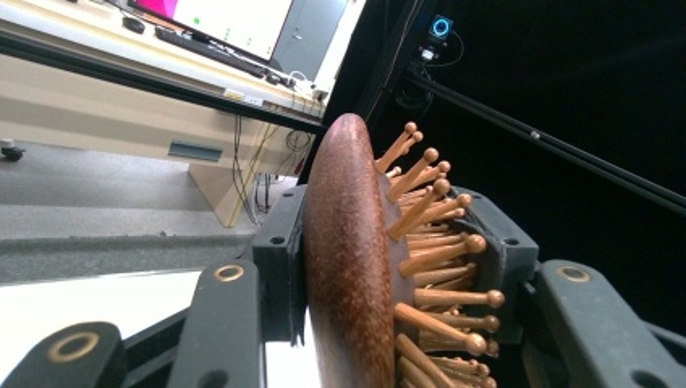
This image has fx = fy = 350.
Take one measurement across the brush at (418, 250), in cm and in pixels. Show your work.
Physical size ≈ 4.3 cm
Edges: (305, 252), (484, 249)
Apparent size = sqrt((484 - 305)^2 + (252 - 249)^2) = 179 px
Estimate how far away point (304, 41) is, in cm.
458.2
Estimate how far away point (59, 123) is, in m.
1.131
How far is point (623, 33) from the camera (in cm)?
97.7
